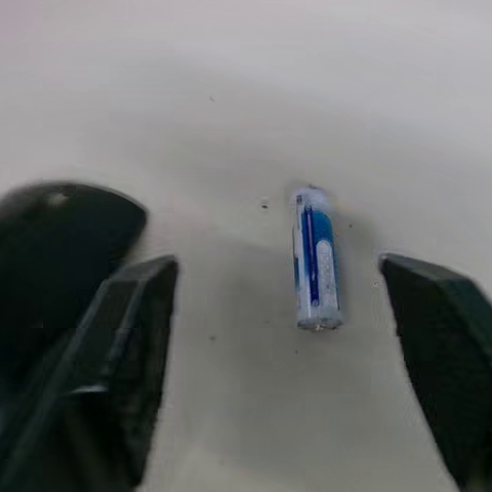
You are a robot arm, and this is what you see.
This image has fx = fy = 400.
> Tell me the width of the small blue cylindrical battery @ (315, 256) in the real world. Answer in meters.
0.013 meters
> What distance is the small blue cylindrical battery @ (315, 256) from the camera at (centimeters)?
12.4 centimeters
